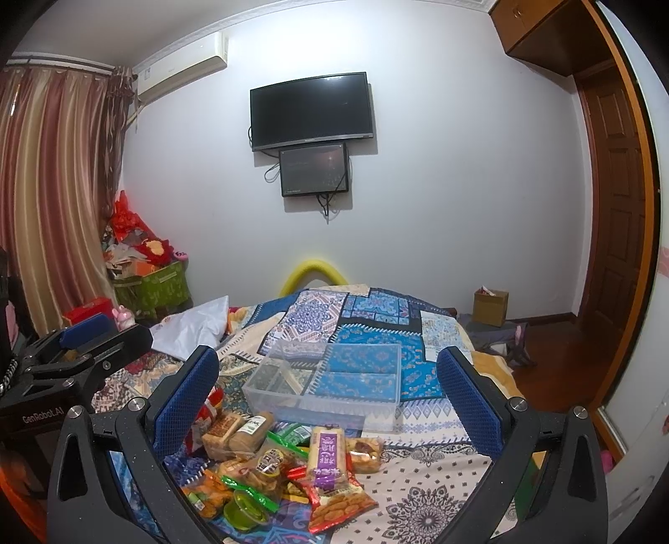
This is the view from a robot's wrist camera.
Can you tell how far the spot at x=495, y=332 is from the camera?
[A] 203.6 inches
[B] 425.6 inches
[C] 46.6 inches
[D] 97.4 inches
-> [C] 46.6 inches
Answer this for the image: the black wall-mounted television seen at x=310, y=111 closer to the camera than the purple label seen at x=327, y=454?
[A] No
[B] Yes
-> [A] No
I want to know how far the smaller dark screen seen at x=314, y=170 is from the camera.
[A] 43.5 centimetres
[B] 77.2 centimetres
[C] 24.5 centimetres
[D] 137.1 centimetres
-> [D] 137.1 centimetres
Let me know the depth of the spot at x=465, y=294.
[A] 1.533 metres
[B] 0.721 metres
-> [A] 1.533 metres
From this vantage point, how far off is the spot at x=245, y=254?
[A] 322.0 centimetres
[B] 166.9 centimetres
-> [B] 166.9 centimetres
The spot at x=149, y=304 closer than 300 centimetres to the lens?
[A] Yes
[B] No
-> [A] Yes
